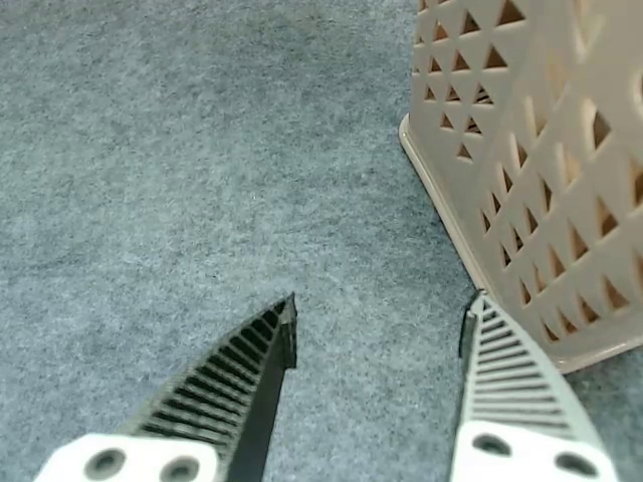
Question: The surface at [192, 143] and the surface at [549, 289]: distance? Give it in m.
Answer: Just about 0.191 m.

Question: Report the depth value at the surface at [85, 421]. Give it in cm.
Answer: That's 19.4 cm.

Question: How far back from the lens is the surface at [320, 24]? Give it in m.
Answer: Somewhere near 0.277 m.

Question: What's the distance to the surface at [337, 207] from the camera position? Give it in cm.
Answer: The depth is 22.4 cm.

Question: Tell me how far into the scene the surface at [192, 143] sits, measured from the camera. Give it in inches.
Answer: I'd estimate 9.8 in.

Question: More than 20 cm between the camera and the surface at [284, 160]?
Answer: Yep.

